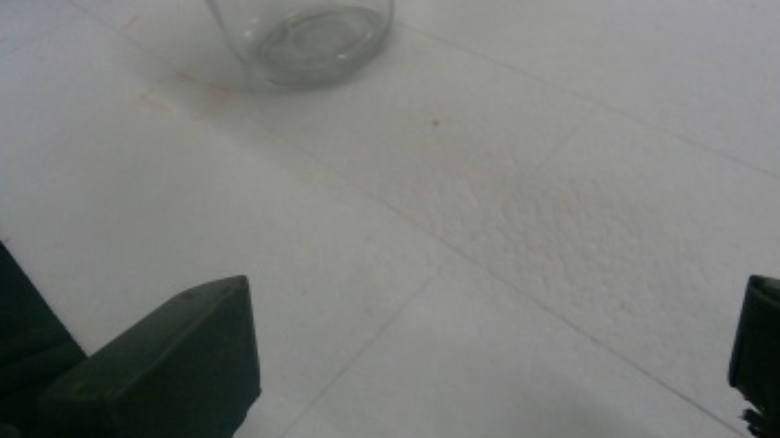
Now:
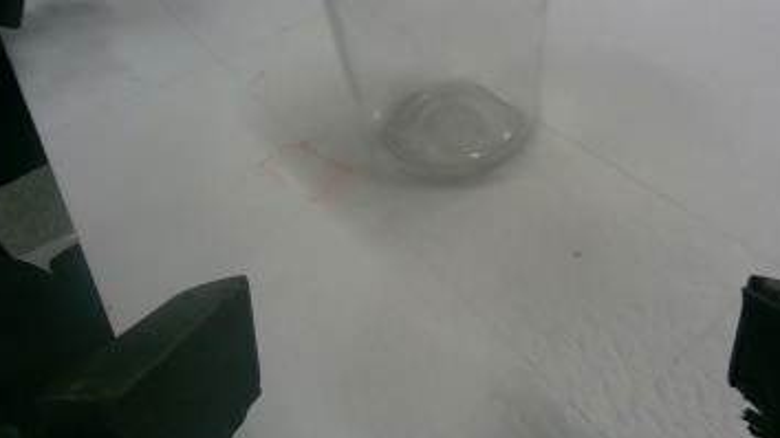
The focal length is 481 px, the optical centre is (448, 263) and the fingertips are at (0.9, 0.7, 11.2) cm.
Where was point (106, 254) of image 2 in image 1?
out of view
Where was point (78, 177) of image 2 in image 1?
out of view
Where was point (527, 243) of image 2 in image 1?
[392, 122]
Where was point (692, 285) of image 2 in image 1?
[533, 131]
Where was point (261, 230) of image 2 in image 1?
[150, 153]
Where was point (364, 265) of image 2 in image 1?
[250, 165]
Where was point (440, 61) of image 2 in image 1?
out of view
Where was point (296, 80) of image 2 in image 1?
[168, 20]
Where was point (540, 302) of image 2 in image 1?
[405, 165]
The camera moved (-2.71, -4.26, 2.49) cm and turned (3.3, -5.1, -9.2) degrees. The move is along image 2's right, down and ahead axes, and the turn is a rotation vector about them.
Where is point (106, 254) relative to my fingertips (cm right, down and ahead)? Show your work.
Same point in image 1: out of view, so can't triangulate
Depth by eye ≈ 20.5 cm
Right of the camera = (x - centre x) × depth / focal length = (106 - 448) × 20.5 / 481 = -14.6 cm
Down from the camera = (y - centre y) × depth / focal length = (254 - 263) × 20.5 / 481 = -0.4 cm
From the fingertips = (right, down, depth) - fingertips = (-14.6, -0.4, 20.5) - (0.9, 0.7, 11.2) = (-15.5, -1.1, 9.3) cm
Between the fingers? no
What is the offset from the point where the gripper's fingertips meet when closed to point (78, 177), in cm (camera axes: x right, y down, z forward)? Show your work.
Same point in image 1: out of view, so can't triangulate
Depth by eye ≈ 24.0 cm
Right of the camera ≈ -18.7 cm
Down from the camera ≈ -4.4 cm
From the fingertips = (right, down, depth) - fingertips = (-18.7, -4.4, 24.0) - (0.9, 0.7, 11.2) = (-19.6, -5.1, 12.8) cm
Between the fingers? no
